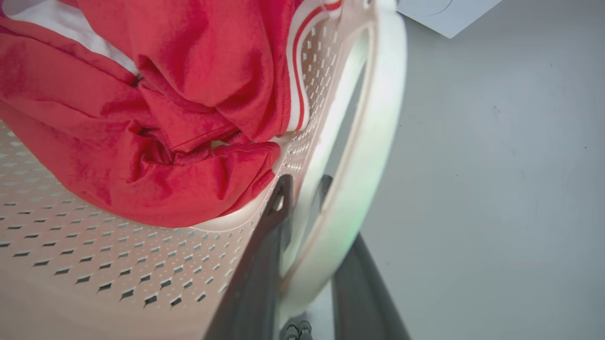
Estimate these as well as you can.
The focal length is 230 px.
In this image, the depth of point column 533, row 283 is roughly 18.9 inches.
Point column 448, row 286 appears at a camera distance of 18.6 inches.
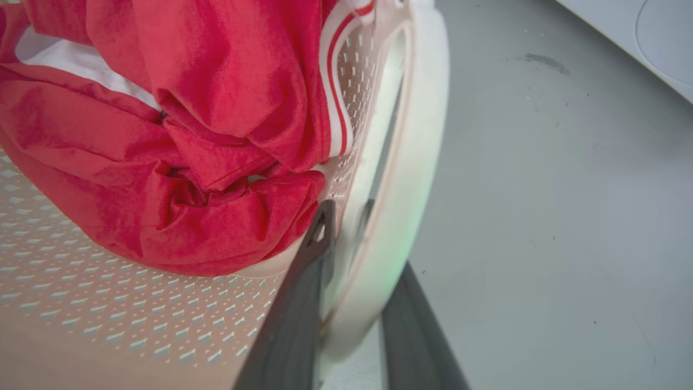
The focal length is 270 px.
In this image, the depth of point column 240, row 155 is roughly 7.6 inches.
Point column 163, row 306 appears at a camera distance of 6.5 inches.
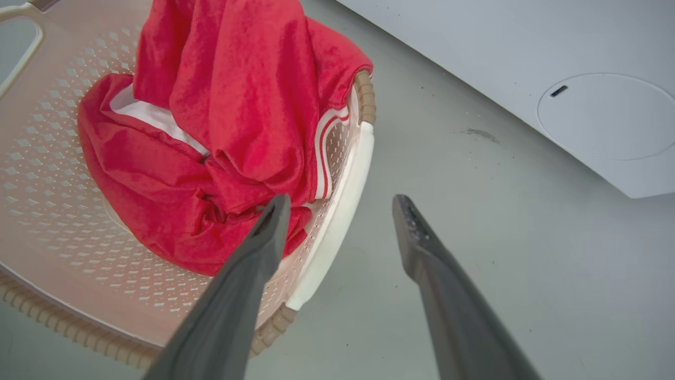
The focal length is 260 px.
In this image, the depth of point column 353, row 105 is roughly 7.7 inches.
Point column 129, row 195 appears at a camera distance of 10.3 inches.
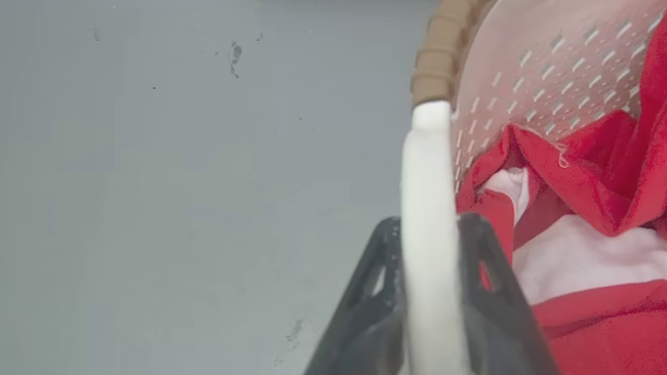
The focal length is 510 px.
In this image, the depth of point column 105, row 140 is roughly 23.1 inches.
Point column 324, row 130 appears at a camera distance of 21.4 inches.
